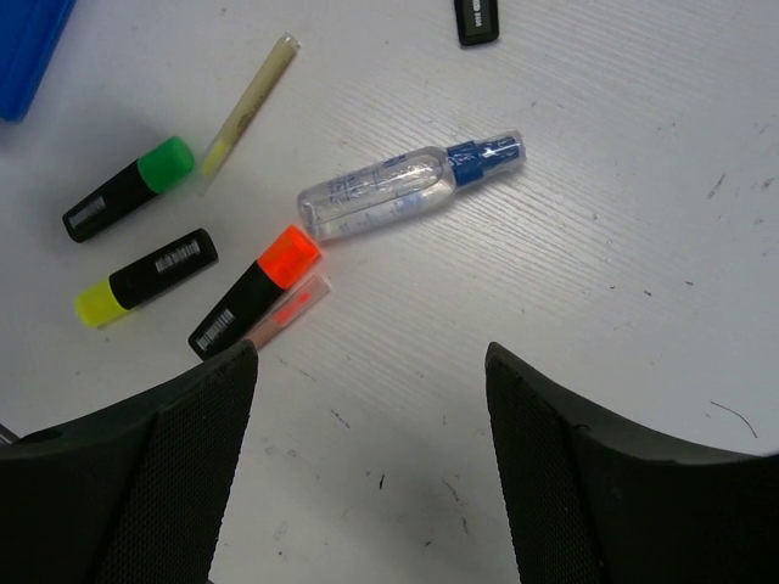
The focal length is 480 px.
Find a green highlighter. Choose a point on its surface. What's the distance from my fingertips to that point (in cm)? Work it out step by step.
Where the fingertips would meet: at (369, 352), depth ≈ 14.9 cm
Green highlighter: at (168, 163), depth ≈ 31.2 cm
Ahead = object depth - fingertip depth = 31.2 - 14.9 = 16.3 cm
Right of the fingertips ≈ -13.9 cm
Down from the fingertips ≈ -10.6 cm
Straight-line distance = √(ahead² + right² + down²) = √(16.3² + (-13.9)² + (-10.6)²) = 23.9 cm
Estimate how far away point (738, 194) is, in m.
0.258
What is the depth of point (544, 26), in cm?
28.0
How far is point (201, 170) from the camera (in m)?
0.321
